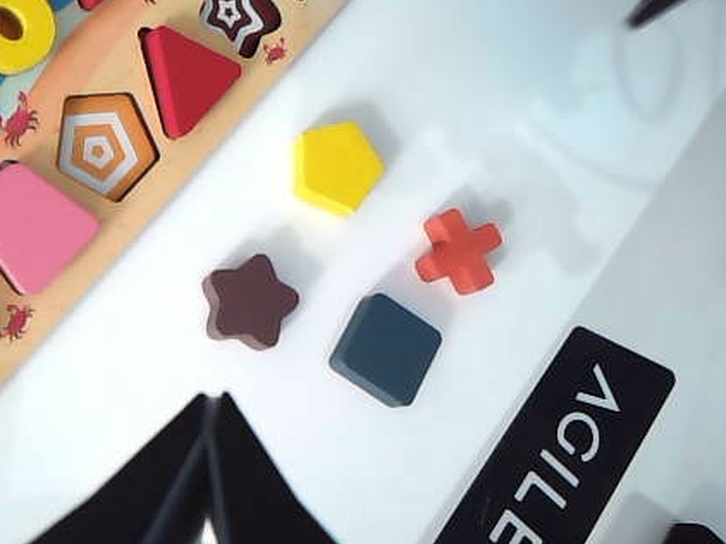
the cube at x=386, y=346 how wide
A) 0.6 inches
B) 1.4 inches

B

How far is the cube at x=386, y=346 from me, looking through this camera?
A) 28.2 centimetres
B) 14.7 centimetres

A

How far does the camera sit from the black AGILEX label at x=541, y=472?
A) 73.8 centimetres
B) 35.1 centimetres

B

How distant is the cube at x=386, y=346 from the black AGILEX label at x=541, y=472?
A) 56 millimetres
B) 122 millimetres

B

